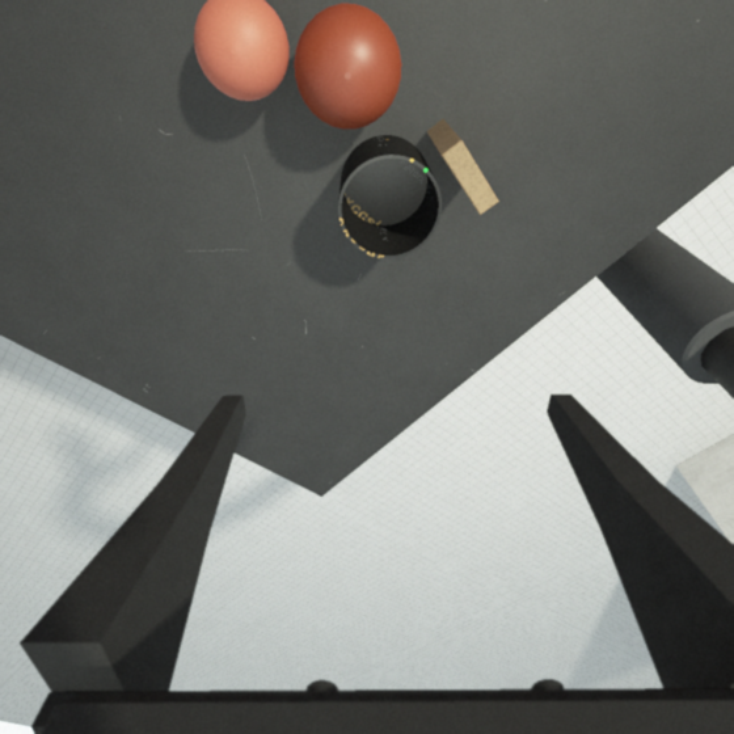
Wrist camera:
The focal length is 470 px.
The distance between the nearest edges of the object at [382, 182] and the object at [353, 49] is 1.5 centimetres.
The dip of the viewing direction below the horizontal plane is 53 degrees.
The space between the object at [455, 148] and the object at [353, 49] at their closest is 3.7 centimetres.
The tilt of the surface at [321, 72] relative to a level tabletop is 27 degrees.
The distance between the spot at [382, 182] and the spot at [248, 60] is 12.9 centimetres.
